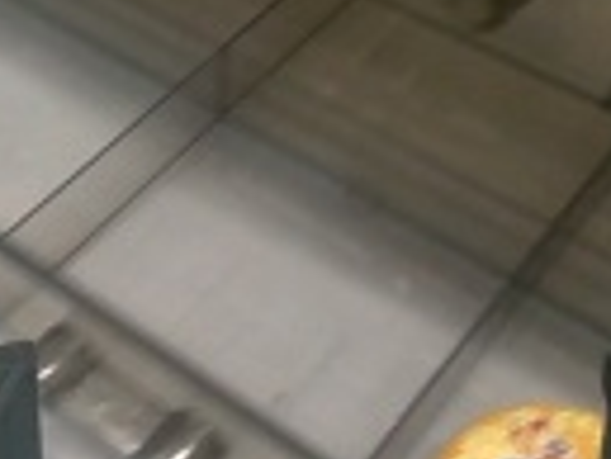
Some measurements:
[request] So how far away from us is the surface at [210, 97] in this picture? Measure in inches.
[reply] Approximately 8.8 inches
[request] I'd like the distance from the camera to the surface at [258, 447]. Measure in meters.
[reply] Approximately 0.168 meters
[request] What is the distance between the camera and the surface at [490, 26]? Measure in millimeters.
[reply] Approximately 172 millimeters
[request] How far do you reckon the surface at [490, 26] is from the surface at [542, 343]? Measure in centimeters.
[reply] Approximately 5.7 centimeters
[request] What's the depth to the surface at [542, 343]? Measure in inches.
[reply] Approximately 7.4 inches
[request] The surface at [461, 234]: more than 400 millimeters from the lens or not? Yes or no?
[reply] No
